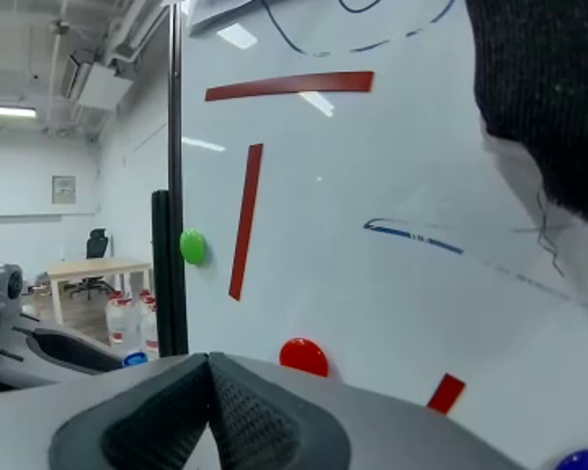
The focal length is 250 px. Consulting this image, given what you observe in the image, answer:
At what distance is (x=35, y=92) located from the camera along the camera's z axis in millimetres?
1976

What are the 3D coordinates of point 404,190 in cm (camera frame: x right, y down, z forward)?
(4.8, -1.9, 10.9)

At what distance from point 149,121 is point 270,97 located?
290.3 cm

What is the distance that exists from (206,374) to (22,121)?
5368 millimetres

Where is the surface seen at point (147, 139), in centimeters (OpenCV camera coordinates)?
(-156.9, -110.4, 229.9)

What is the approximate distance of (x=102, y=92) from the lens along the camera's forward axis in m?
2.118

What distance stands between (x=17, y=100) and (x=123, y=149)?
206.8cm

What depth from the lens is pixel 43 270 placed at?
2.909 metres

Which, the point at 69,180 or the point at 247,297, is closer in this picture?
the point at 247,297

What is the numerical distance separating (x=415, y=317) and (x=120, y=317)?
228.9 cm

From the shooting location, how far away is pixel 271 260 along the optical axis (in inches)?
5.86

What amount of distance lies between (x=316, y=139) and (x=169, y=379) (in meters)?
0.128

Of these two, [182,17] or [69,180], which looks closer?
[182,17]

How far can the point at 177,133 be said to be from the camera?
0.198 meters

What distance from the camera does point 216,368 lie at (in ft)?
0.283

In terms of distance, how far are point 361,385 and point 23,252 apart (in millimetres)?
5356

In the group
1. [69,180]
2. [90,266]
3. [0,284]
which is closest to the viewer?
[0,284]

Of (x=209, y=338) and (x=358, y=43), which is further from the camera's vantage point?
(x=209, y=338)

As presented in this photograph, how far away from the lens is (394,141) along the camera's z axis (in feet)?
0.360

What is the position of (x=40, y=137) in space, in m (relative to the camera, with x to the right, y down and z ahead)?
(-4.520, -1.912, 2.756)

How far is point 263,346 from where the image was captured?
15.3 cm

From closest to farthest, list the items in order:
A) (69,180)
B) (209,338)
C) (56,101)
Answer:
(209,338), (56,101), (69,180)

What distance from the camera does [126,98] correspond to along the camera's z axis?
2670 millimetres
